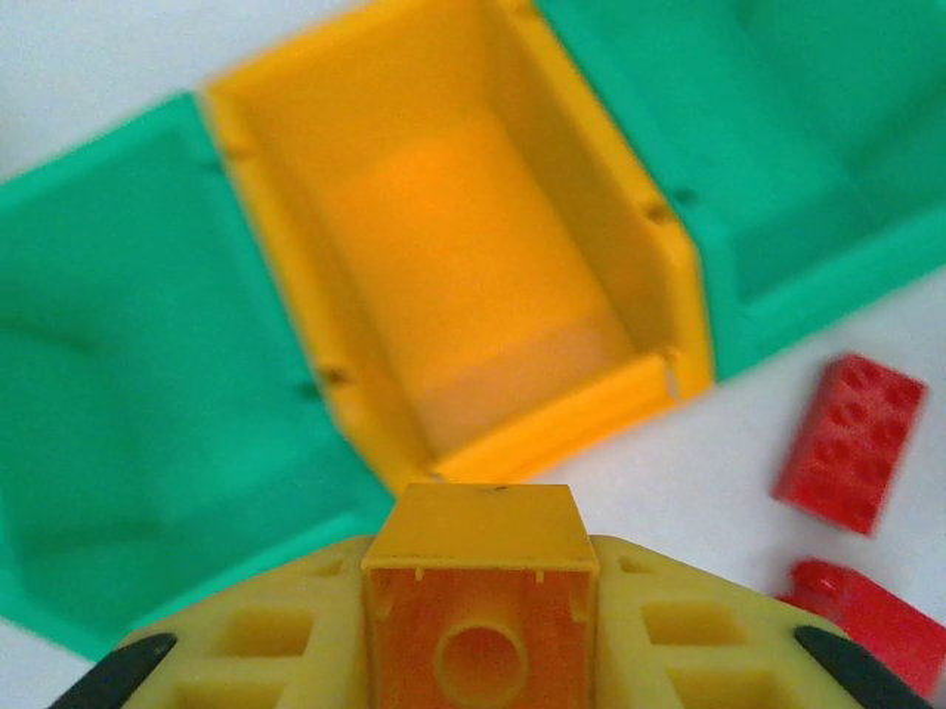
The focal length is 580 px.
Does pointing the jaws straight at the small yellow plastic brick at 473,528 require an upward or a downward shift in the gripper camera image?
Up
